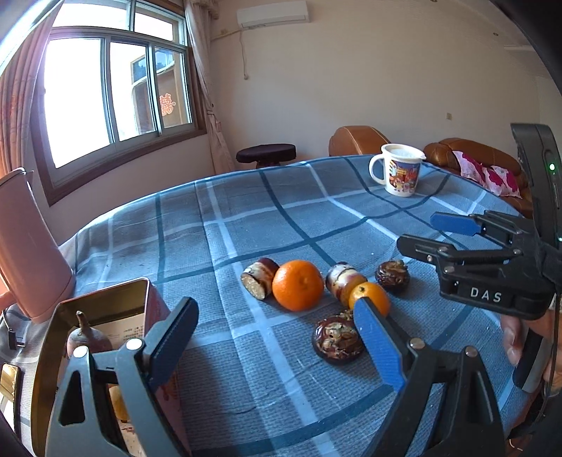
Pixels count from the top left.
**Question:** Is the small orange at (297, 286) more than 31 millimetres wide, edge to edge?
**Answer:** yes

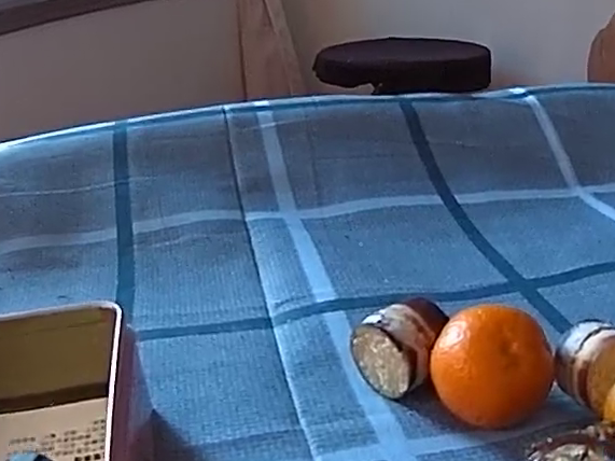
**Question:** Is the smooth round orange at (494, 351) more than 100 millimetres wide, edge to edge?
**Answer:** no

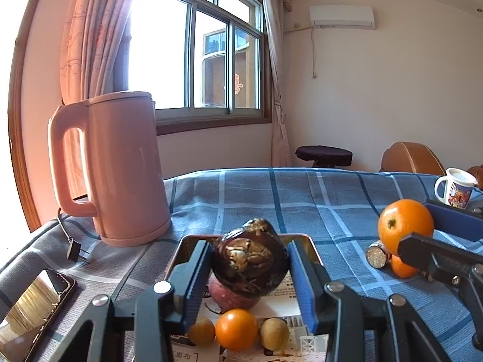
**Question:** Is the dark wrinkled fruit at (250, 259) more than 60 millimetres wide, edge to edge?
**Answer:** no

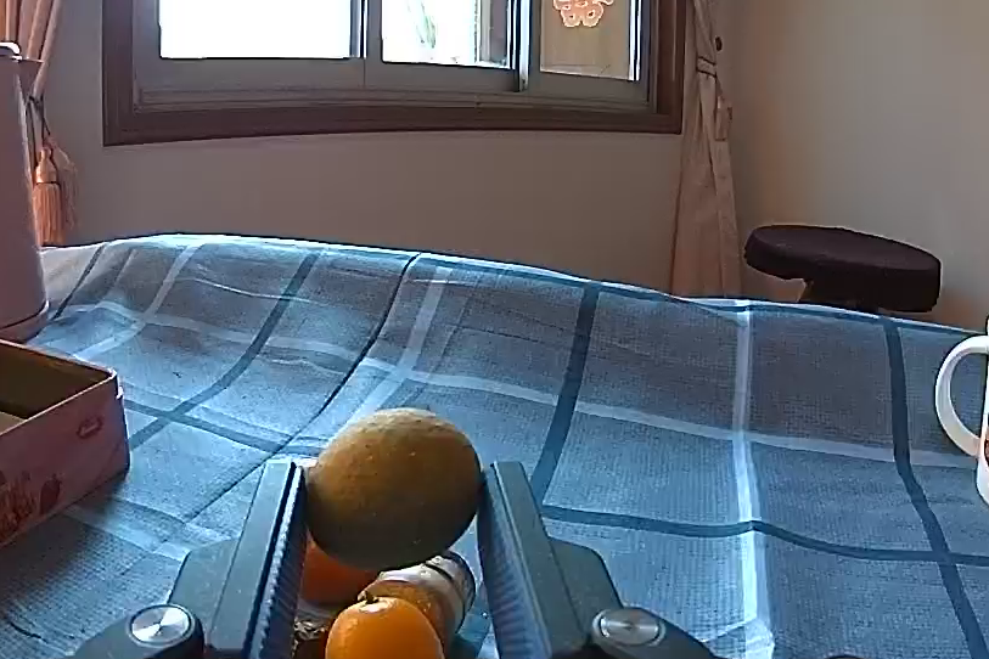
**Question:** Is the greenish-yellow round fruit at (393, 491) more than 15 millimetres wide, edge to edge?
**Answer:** yes

